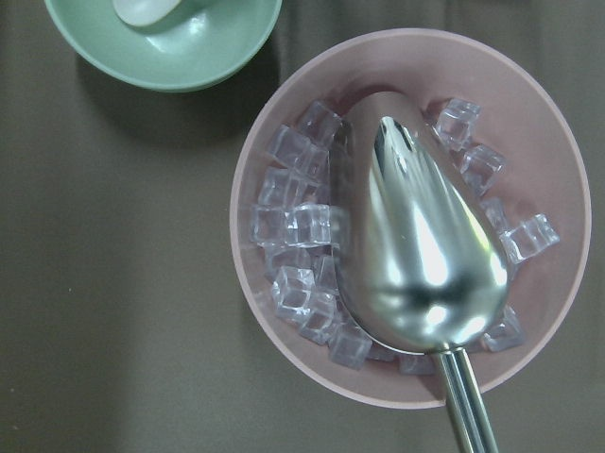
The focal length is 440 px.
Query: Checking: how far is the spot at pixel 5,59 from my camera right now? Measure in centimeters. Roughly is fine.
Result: I'd say 29 cm.
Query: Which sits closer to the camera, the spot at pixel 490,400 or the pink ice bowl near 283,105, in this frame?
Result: It's the pink ice bowl near 283,105.
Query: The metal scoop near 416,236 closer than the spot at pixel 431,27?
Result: Yep.
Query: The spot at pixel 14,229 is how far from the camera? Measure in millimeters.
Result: 289 mm.
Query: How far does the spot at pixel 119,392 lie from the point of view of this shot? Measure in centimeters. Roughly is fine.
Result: Somewhere near 30 cm.
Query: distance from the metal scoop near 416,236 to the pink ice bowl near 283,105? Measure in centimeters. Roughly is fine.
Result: It comes to 10 cm.
